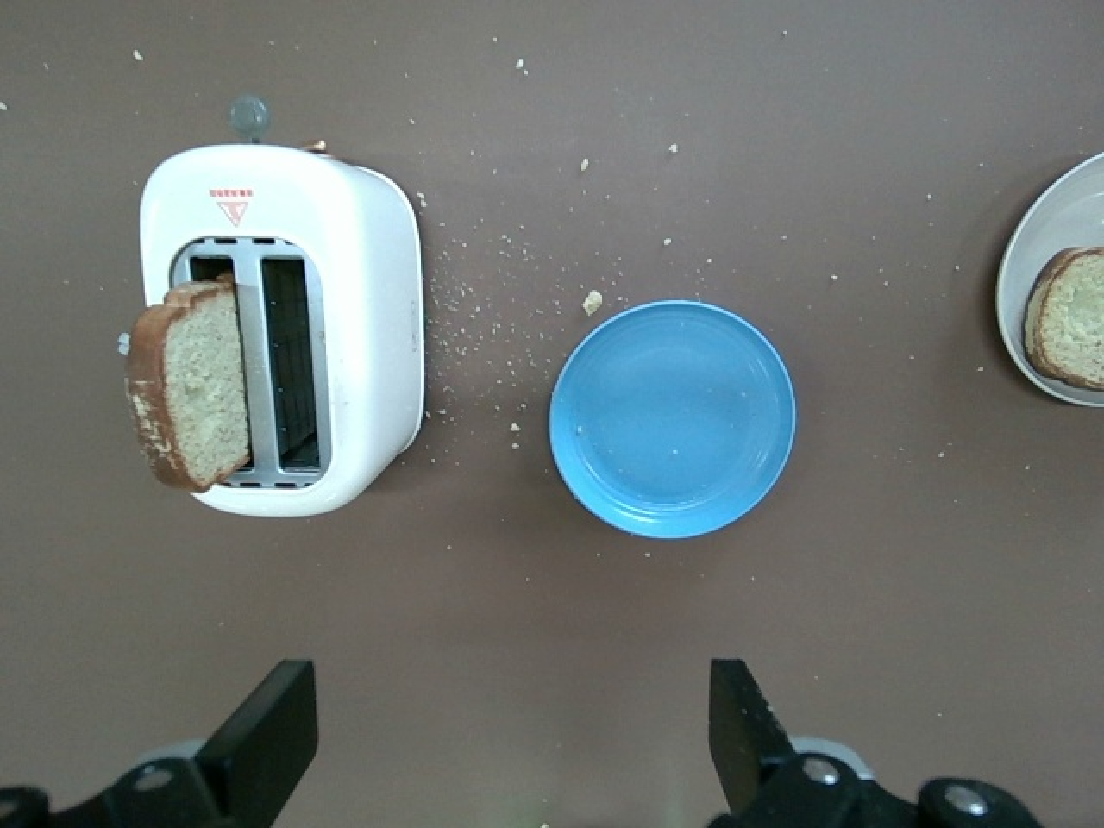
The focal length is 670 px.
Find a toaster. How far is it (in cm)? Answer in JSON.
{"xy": [313, 232], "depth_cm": 37.2}
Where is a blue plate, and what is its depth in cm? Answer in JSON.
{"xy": [673, 421], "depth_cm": 55.4}
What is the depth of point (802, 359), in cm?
54.5
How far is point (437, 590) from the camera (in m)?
0.602
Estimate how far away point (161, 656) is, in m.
0.625
